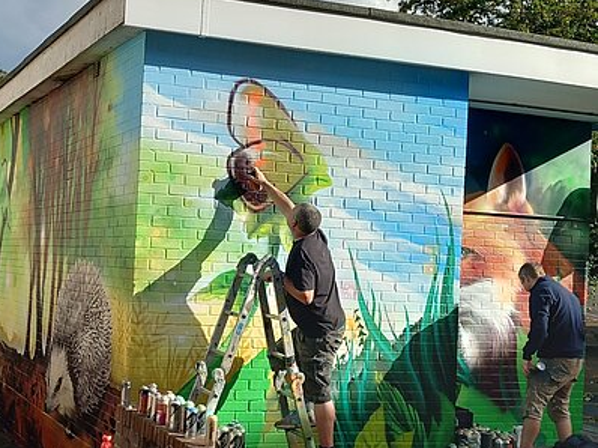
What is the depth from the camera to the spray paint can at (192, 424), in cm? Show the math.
Edges: (192, 407), (190, 437)
Physical span parallel to the image plane: about 16.6 cm
Span in pixels = sqrt((192 - 190)^2 + (437 - 407)^2) = 30 px
Focal length: about 910 px
Depth = focal length * physical span / span in pixels = 910 * 16.6 / 30 = 503.5 cm
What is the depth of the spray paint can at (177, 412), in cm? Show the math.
Edges: (178, 396), (176, 432)
Physical span parallel to the image plane: about 20.3 cm
Span in pixels = sqrt((178 - 176)^2 + (432 - 396)^2) = 36 px
Depth = focal length * physical span / span in pixels = 910 * 20.3 / 36 = 513.1 cm
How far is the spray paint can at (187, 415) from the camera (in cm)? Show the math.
Edges: (187, 400), (185, 434)
Physical span parallel to the image plane: about 18.7 cm
Span in pixels = sqrt((187 - 185)^2 + (434 - 400)^2) = 34 px
Depth = focal length * physical span / span in pixels = 910 * 18.7 / 34 = 500.5 cm
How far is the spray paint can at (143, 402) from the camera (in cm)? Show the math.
Edges: (145, 385), (142, 414)
Physical span parallel to the image plane: about 17.9 cm
Span in pixels = sqrt((145 - 142)^2 + (414 - 385)^2) = 29 px
Depth = focal length * physical span / span in pixels = 910 * 17.9 / 29 = 561.7 cm
